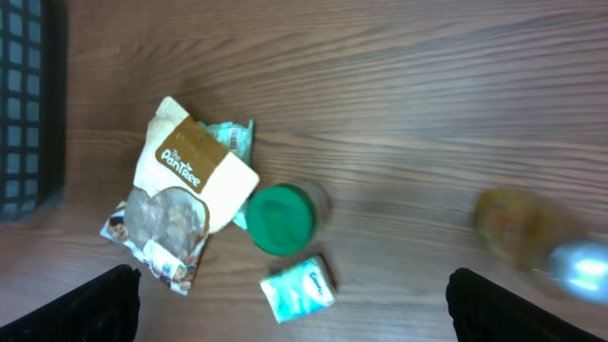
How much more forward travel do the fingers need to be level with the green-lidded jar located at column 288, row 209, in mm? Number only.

171

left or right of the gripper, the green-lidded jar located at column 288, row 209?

left

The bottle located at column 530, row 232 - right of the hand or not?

Yes

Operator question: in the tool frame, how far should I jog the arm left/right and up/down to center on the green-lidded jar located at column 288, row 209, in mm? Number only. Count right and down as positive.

(-13, 80)

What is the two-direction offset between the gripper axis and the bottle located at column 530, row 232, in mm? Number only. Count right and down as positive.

(148, 48)

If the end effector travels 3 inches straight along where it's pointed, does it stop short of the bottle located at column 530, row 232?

Yes

